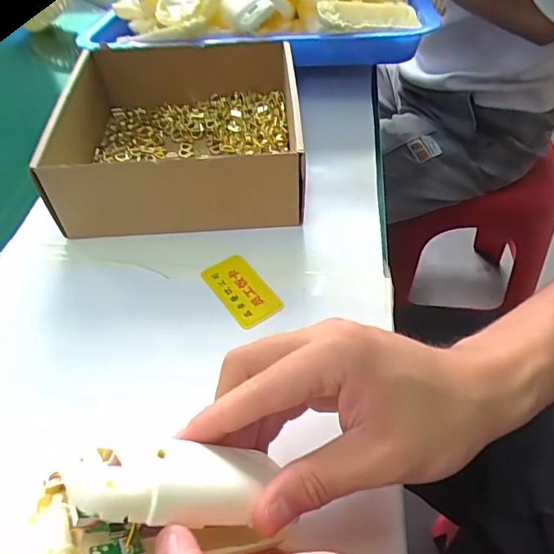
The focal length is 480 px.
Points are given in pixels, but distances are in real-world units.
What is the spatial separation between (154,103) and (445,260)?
42.52 inches

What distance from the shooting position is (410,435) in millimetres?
206

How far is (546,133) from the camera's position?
0.751 meters

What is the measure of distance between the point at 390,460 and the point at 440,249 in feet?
4.110

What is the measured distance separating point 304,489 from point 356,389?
0.152 feet

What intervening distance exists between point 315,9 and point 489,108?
345 mm

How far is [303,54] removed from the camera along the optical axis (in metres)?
0.498

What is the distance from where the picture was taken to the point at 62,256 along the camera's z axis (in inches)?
15.46

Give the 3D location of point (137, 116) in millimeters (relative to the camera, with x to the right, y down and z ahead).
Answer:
(-149, -172, 517)

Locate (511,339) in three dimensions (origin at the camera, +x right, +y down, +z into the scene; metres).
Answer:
(0.123, 0.033, 0.254)

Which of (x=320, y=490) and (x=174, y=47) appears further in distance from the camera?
(x=174, y=47)

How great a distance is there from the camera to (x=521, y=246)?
2.972ft

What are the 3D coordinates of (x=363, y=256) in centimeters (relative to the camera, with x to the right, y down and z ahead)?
(6.7, -1.6, 37.6)

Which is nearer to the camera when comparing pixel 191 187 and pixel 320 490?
pixel 320 490

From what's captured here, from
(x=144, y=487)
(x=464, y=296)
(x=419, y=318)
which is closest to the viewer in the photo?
(x=144, y=487)

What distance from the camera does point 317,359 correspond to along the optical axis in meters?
0.210

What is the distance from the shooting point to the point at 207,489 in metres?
0.188

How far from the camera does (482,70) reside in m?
0.673

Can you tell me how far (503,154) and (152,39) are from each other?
1.770ft

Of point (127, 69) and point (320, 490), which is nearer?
point (320, 490)

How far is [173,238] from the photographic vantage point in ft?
1.311

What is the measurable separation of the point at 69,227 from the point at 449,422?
0.322 metres

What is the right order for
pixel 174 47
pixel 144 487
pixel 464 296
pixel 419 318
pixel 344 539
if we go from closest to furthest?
pixel 144 487, pixel 344 539, pixel 174 47, pixel 419 318, pixel 464 296
